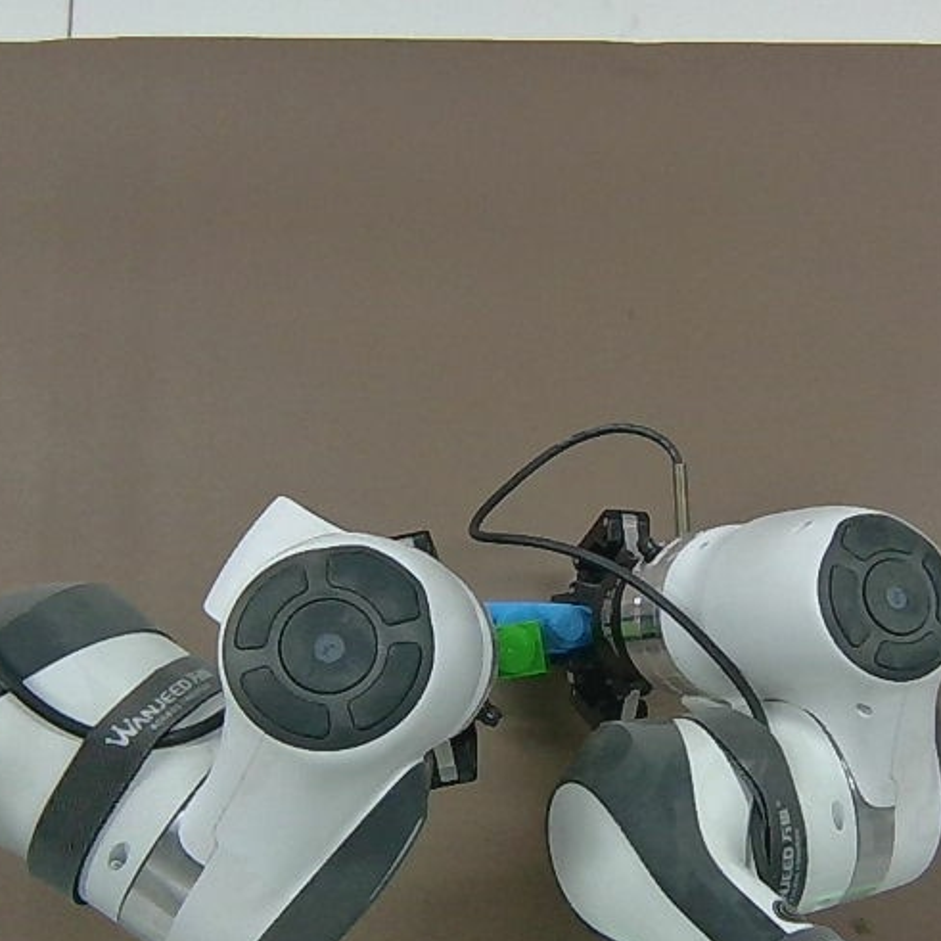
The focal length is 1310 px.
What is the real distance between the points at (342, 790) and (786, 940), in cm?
16.5
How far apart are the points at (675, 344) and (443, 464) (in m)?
0.175
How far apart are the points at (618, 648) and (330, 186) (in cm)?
40.9
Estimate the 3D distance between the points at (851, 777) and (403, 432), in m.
0.441
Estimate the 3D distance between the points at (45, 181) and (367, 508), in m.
0.314
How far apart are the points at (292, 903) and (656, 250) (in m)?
0.563
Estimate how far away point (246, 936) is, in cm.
45.9
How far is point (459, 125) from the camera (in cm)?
89.1
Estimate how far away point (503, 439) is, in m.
0.874
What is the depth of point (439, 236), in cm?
88.7
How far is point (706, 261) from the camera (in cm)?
88.5
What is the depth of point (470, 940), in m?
0.836
